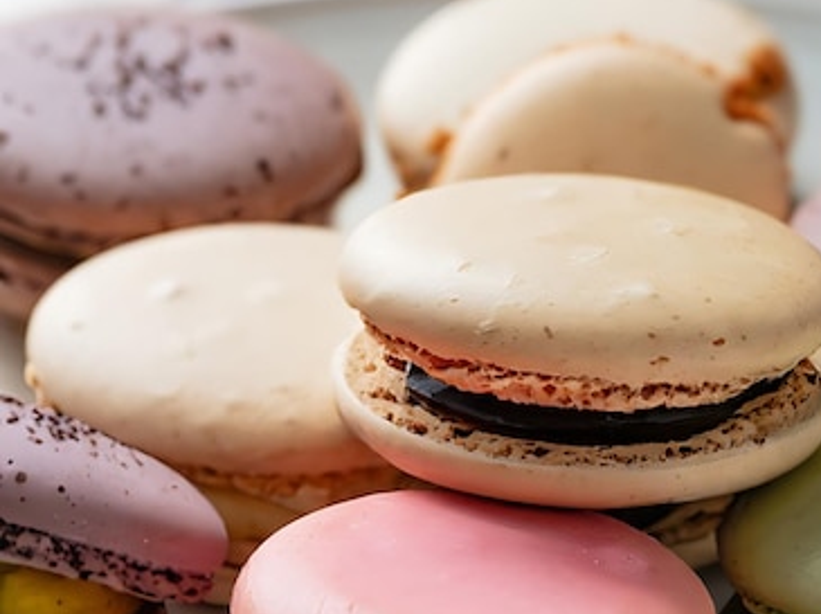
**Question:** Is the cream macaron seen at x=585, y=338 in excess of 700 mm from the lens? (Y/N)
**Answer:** N

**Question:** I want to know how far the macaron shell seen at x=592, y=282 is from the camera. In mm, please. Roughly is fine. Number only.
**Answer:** 291

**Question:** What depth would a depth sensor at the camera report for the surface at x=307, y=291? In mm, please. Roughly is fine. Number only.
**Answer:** 326

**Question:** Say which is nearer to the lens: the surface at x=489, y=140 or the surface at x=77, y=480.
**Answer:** surface at x=77, y=480

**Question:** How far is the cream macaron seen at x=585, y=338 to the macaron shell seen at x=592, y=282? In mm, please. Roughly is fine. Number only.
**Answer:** 8

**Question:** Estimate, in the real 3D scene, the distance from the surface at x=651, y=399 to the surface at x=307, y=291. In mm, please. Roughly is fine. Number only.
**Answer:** 52

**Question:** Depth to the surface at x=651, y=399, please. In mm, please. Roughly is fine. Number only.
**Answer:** 290

